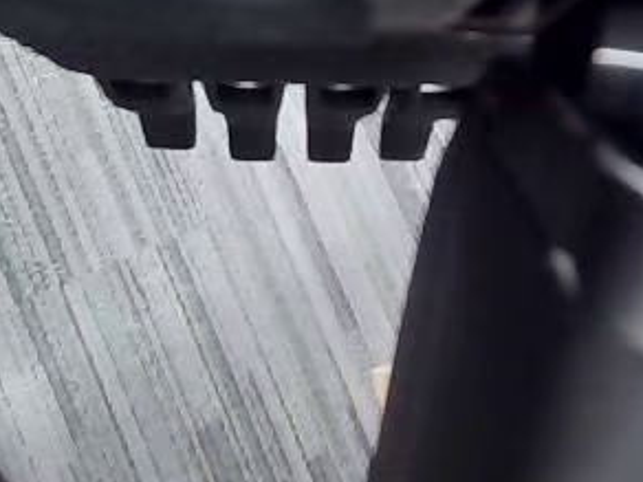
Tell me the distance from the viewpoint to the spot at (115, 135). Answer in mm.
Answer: It's 534 mm away.
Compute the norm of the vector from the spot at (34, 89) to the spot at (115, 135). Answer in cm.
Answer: Looks like 7.1 cm.
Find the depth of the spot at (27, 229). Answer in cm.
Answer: Close to 49.7 cm.
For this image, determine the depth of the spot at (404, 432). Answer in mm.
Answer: Maybe 73 mm.
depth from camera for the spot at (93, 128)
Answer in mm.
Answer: Somewhere near 527 mm.
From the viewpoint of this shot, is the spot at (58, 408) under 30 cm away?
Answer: no
